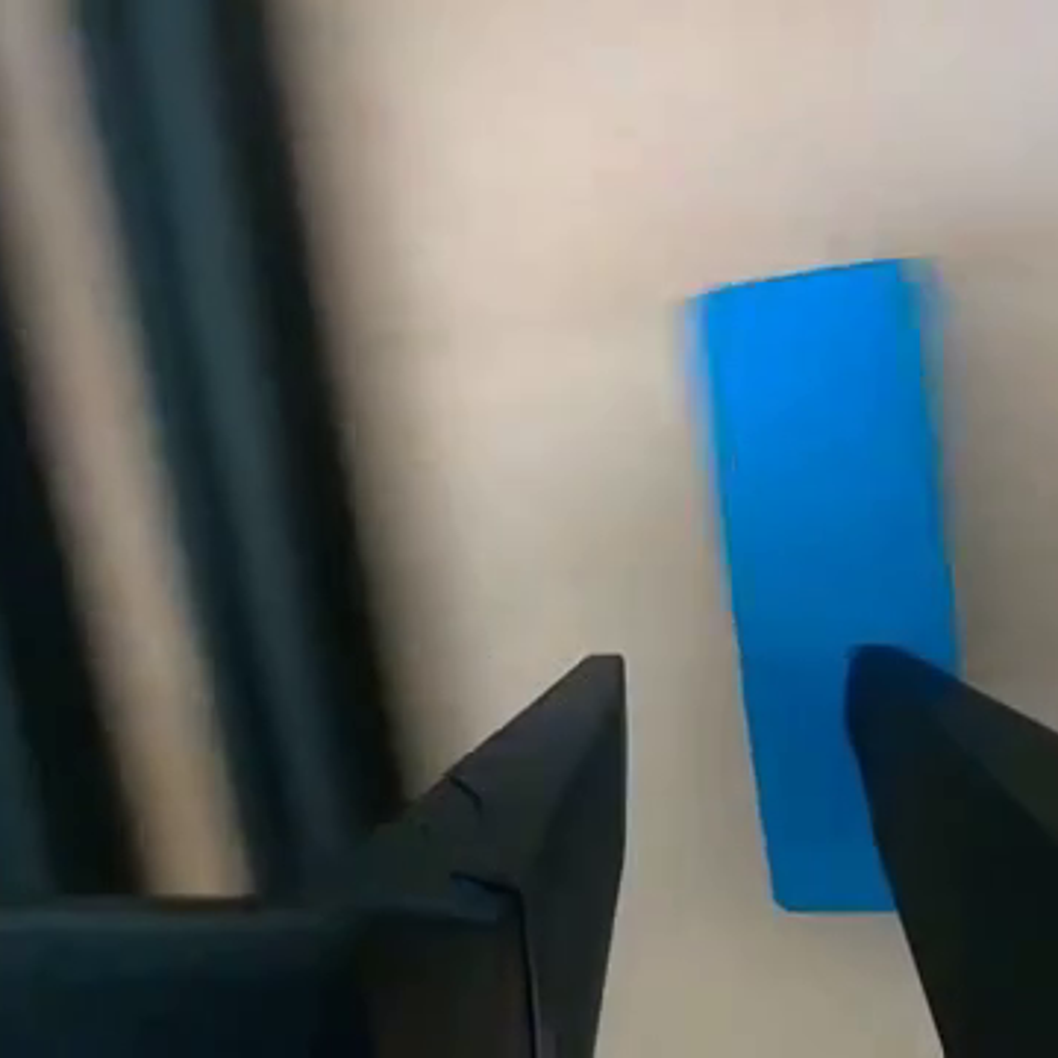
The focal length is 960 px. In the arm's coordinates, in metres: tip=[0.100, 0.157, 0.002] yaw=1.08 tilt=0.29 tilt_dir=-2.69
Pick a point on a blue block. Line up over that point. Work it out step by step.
Blue block: at (830, 562)
Where the gripper would land: (733, 704)
Gap right in the image ≈ 0.011 m
Gap up in the image ≈ 0.018 m
Image right, in the arm's axes = (cos(yaw), sin(yaw)) = (cos(1.08), sin(1.08)) = (0.471, 0.882)
Image up, in the arm's axes = (-sin(yaw), cos(yaw)) = (-0.882, 0.471)
Move = gap right * image right + gap up * image up = 0.011 * (0.471, 0.882) + 0.018 * (-0.882, 0.471) = (-0.011, 0.018) m
Target = tip + move = (0.100, 0.157) + (-0.011, 0.018) = (0.089, 0.175) m
Distance to move = sqrt((-0.011)^2 + 0.018^2) = 0.021 m
Lined up before moving (within 0.02 m)? 0.021 >= 0.02, so no
